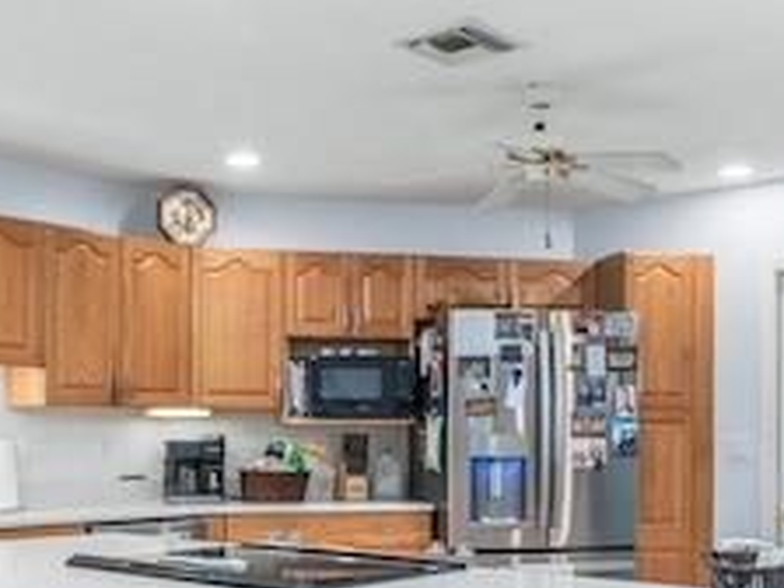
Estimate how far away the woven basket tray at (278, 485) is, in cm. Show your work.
Edge pixels: (238, 484), (308, 484)
Real size ≈ 35.2 cm
Apparent size = 308 - 238 = 70 px
Focal length ≈ 1140 px
Distance = focal length · real size / apparent size = 1140 · 35.2 / 70 = 573.3 cm
